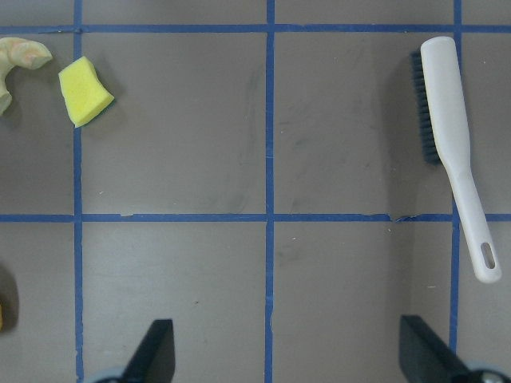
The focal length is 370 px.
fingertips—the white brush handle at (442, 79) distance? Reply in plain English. Measured from the fingertips, the white brush handle at (442, 79) is 37 cm away.
